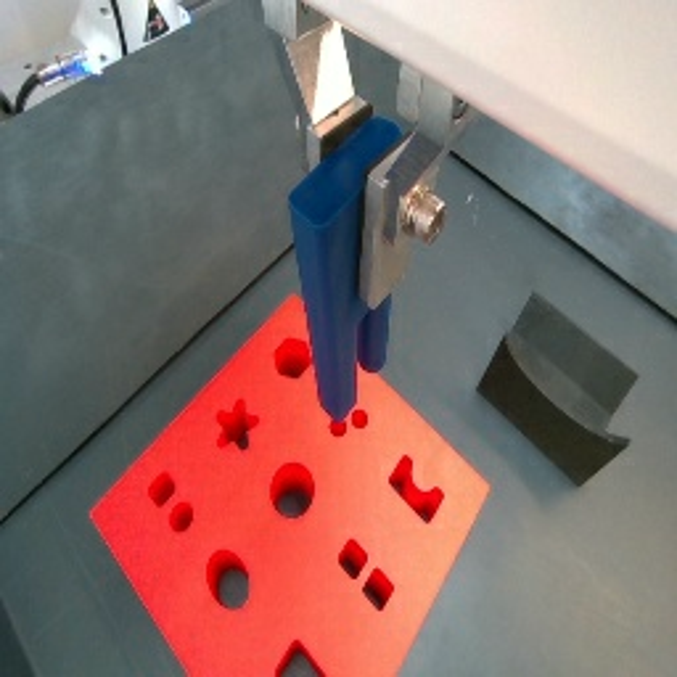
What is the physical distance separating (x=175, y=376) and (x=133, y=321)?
59 mm

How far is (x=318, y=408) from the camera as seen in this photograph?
0.37 metres

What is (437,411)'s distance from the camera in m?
0.43

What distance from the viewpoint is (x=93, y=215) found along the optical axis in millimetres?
377

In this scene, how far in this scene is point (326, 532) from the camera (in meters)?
0.32

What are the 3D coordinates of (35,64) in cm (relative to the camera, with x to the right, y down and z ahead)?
(-44.3, -31.2, 61.7)

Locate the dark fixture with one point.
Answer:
(556, 384)

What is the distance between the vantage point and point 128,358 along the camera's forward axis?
0.41 metres

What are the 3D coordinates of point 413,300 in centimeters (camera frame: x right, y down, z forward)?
(9.8, -3.7, 48.9)

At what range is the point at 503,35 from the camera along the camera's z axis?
6.7cm

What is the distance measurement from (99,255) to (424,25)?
387mm

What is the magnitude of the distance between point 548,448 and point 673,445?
0.14 meters

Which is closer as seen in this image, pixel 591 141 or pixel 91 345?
pixel 591 141

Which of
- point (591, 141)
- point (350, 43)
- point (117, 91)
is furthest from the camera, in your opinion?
point (350, 43)

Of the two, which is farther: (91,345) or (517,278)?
(517,278)

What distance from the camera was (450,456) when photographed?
35.4cm

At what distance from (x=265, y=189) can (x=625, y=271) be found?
44.7cm

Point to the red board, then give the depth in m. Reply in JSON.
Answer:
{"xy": [432, 546], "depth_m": 0.321}

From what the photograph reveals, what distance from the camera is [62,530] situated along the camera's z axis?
1.184 feet
